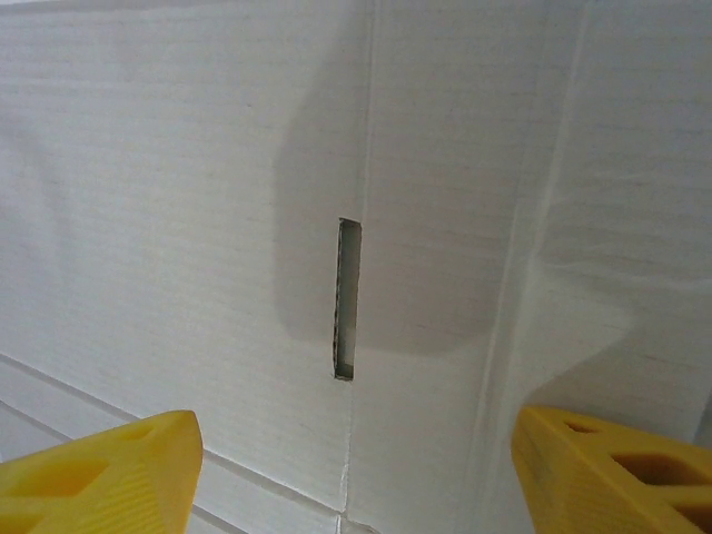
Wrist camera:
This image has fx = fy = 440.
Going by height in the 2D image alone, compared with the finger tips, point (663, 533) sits lower.
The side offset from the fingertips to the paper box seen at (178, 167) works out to 2 inches to the left.
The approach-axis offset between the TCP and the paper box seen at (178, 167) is 2 inches.
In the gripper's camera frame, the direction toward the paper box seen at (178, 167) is up.
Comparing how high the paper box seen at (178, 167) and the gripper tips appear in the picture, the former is higher.
